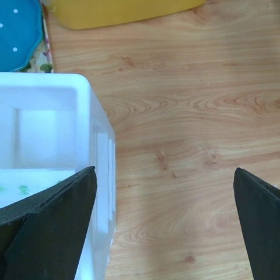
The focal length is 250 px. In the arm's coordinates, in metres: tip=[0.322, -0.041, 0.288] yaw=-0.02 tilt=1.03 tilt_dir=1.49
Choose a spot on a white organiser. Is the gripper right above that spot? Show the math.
White organiser: pixel (31, 111)
Going straight down, the gripper lands at: (146, 175)
Gap right in the picture ≈ -0.107 m
Gap up in the picture ≈ 0.051 m
Picture right, in the arm's axes = (cos(yaw), sin(yaw)) = (cos(-0.02), sin(-0.02)) = (1.000, -0.020)
Picture up, in the arm's axes = (-sin(yaw), cos(yaw)) = (0.020, 1.000)
Move = gap right × picture right + gap up × picture up = -0.107 × (1.000, -0.020) + 0.051 × (0.020, 1.000) = (-0.106, 0.053) m
New position = tip + move = (0.322, -0.041) + (-0.106, 0.053) = (0.216, 0.012) m
Distance to move = √((-0.106)² + 0.053²) = 0.119 m
Lined up (within 0.02 m)? 0.119 ≥ 0.02, so no
